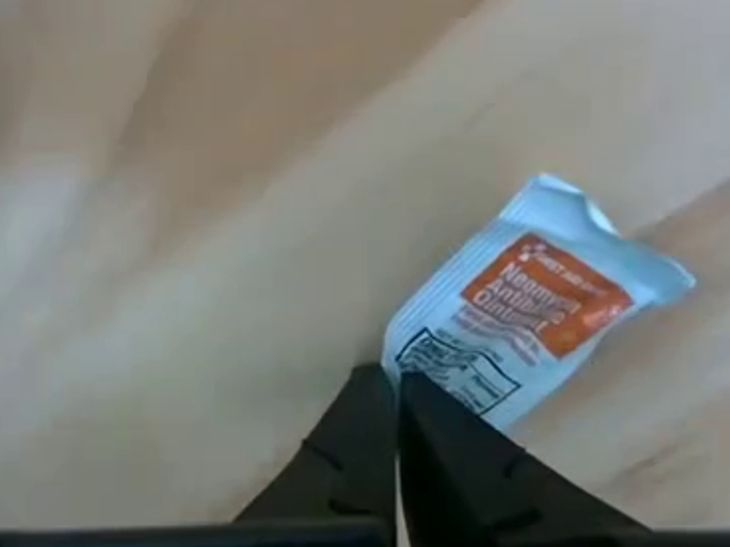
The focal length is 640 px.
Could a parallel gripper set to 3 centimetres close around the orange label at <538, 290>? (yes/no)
Yes
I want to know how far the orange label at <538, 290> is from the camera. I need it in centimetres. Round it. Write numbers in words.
Ten centimetres
